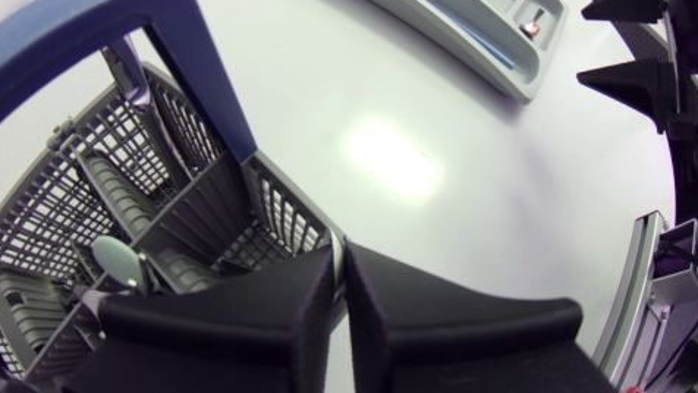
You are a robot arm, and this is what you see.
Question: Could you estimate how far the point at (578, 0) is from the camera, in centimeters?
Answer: 46.2 centimeters from the camera.

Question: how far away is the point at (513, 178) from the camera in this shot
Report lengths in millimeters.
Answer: The depth is 287 millimeters.

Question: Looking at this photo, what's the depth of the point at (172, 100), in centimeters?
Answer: It's roughly 13.2 centimeters from the lens.

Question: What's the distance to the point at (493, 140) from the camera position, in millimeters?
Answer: It's 297 millimeters away.

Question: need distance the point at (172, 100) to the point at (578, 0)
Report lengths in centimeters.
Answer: Around 72.2 centimeters, point to point.

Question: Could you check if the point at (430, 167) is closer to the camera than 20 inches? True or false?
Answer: true

